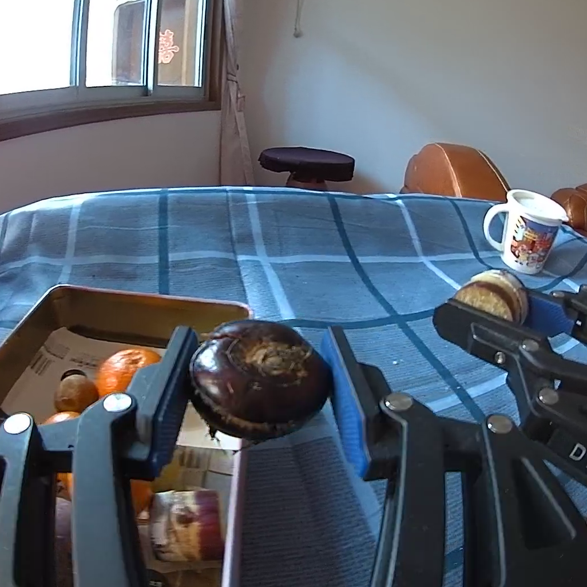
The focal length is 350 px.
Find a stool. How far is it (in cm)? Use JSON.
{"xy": [311, 166], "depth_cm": 200.8}
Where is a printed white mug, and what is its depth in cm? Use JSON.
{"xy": [533, 218], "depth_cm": 35.0}
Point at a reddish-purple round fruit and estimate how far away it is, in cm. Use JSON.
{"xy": [260, 380], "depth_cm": 8.9}
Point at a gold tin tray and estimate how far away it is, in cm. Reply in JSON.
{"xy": [98, 313], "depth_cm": 23.5}
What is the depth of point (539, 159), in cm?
189.1
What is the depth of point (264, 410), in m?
0.085
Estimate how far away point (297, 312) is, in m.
0.288
